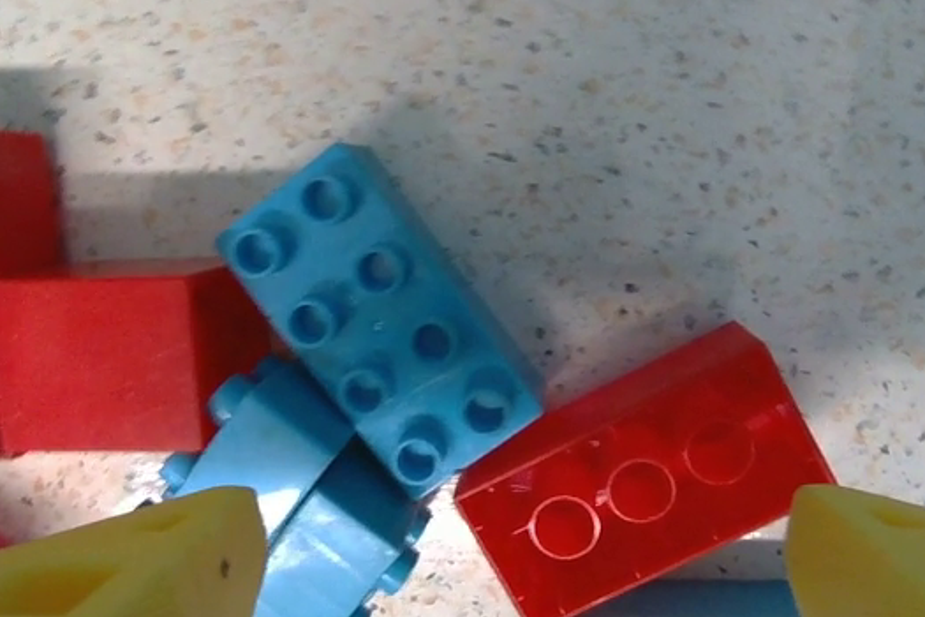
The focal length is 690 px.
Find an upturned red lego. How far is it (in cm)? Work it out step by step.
Location: (654, 485)
Edges: (486, 554), (794, 400)
Span in pixels = sqrt((794 - 486)^2 + (554 - 400)^2) = 344 px
Real span: about 6.3 cm
Depth = focal length * real span / span in pixels = 690 * 6.3 / 344 = 12.6 cm
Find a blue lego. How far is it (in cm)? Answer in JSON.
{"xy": [381, 312], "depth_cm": 12.9}
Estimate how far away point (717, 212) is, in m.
0.142
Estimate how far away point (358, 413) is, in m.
0.128
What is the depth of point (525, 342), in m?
0.148
